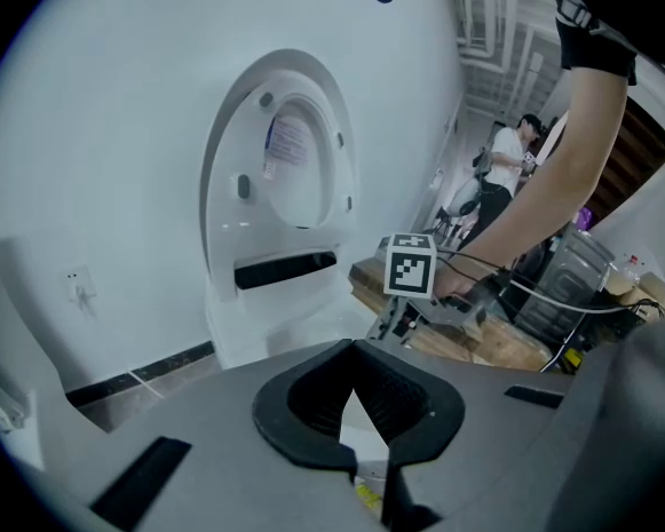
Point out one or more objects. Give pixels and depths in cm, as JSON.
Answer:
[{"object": "raised lid", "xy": [276, 181], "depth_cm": 37.4}]

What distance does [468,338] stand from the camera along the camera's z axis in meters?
0.873

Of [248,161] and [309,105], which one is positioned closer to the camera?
[248,161]

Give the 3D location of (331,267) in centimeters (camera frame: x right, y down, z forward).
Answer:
(-0.3, 0.3, 51.4)

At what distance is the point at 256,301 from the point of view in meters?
0.341

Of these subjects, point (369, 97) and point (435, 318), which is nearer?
point (435, 318)

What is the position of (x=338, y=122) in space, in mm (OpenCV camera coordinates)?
(8, -395, 392)

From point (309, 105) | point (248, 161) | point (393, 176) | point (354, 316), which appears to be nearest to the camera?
point (248, 161)

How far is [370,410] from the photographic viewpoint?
0.287 ft

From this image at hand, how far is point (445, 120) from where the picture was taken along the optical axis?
127.5 cm

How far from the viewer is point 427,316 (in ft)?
0.709

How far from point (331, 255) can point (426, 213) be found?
2.613 meters

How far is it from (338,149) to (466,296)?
1.498ft

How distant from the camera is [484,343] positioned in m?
0.896

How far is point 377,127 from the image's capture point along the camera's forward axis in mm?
686

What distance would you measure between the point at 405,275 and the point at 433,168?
2.137 meters

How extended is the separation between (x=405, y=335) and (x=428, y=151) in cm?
181.2

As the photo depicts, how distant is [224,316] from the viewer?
0.995 ft
